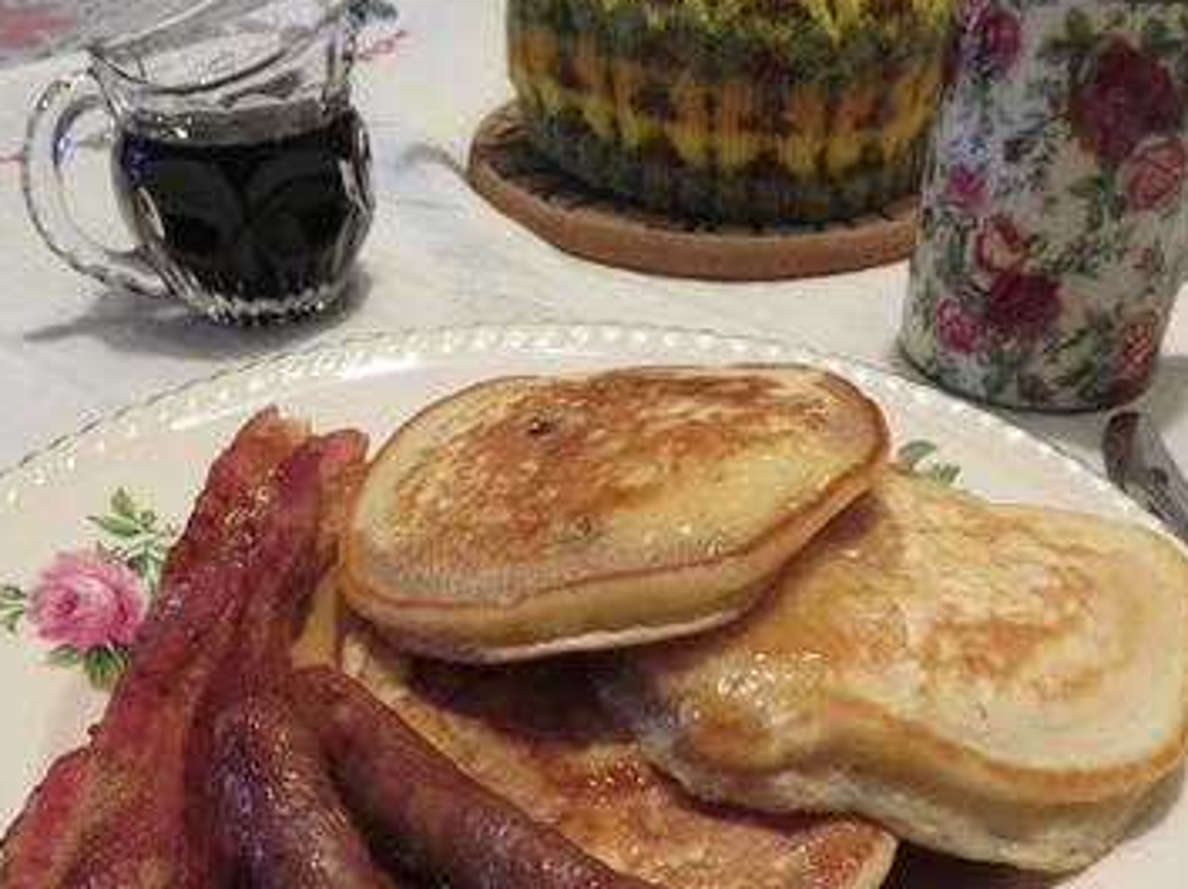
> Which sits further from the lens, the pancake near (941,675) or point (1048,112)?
It's point (1048,112).
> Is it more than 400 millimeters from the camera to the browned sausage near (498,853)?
no
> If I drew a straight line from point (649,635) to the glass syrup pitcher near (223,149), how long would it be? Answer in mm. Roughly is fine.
Approximately 215 millimeters.
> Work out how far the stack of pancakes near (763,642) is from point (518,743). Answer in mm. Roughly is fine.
About 48 millimeters.
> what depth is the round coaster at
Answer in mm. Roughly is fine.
Estimated at 562 millimeters.
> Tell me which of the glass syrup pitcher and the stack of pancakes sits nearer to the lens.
Closer: the stack of pancakes
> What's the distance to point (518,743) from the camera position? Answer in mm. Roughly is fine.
366 millimeters, roughly.
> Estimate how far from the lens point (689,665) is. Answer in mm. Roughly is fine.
Looks like 351 millimeters.
